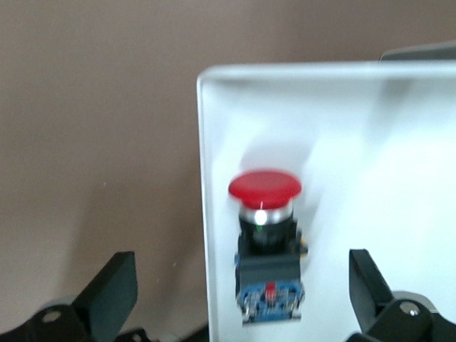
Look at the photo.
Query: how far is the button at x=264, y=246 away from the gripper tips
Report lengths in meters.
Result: 0.029 m from the fingertips.
